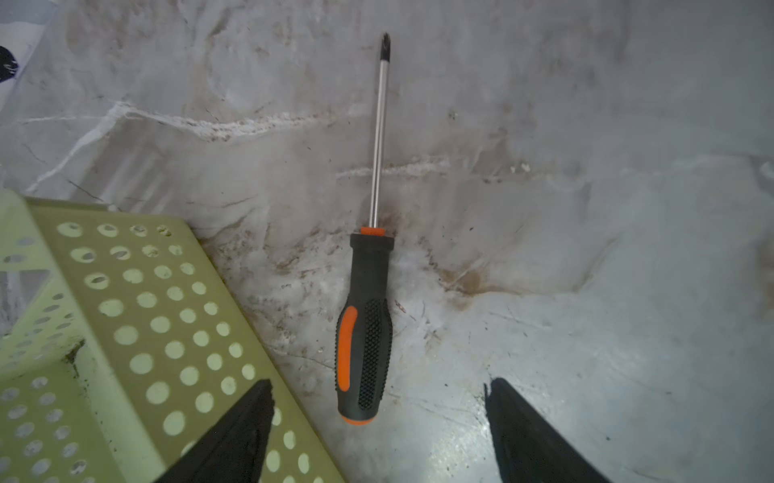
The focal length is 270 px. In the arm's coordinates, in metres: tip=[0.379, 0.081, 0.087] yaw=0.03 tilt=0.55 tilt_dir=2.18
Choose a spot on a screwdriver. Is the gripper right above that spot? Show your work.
Screwdriver: pixel (363, 335)
Spot straight below the gripper: (415, 327)
Offset right in the picture ≈ -0.022 m
Offset up in the picture ≈ 0.003 m
Picture right, in the arm's axes = (cos(yaw), sin(yaw)) = (cos(0.03), sin(0.03)) = (1.000, 0.030)
Picture up, in the arm's axes = (-sin(yaw), cos(yaw)) = (-0.030, 1.000)
Move = offset right · picture right + offset up · picture up = -0.022 · (1.000, 0.030) + 0.003 · (-0.030, 1.000) = (-0.022, 0.002) m
Target = tip + move = (0.379, 0.081) + (-0.022, 0.002) = (0.357, 0.083) m
Distance to move = √((-0.022)² + 0.002²) = 0.022 m
Lined up (within 0.02 m)? 0.022 ≥ 0.02, so no
